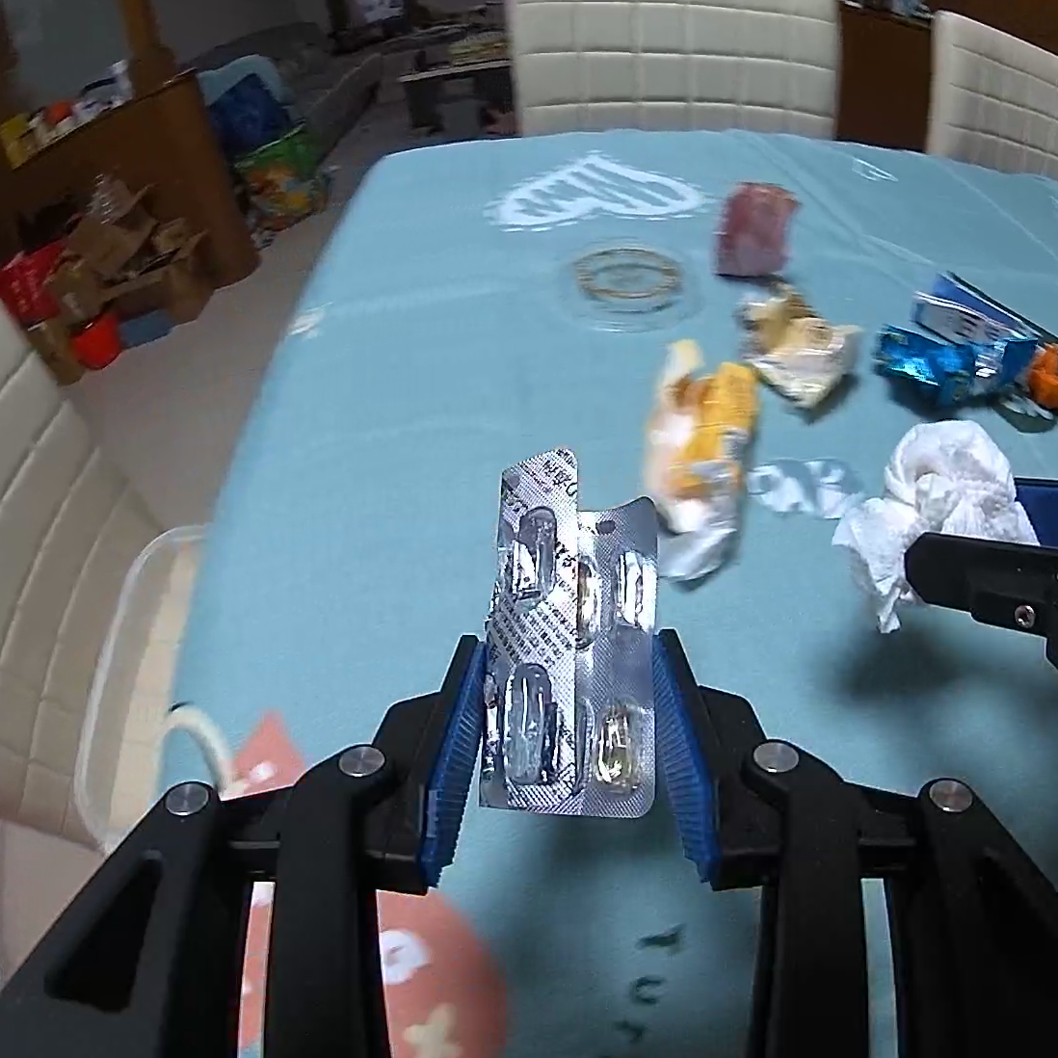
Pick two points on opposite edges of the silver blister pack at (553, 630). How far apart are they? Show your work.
Real size ≈ 3.6 cm
Opposite edges: (484, 627), (656, 636)
Size in pixels = √((656 - 484)² + (636 - 627)²) = 172 px
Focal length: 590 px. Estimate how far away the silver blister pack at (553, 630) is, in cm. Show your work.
Depth = focal length · real size / size in pixels = 590 · 3.6 / 172 = 12.3 cm
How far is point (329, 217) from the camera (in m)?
2.19
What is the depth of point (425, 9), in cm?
401.5
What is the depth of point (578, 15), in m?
0.49
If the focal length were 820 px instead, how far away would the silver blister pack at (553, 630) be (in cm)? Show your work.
Depth = focal length · real size / size in pixels = 820 · 3.6 / 172 = 17.2 cm
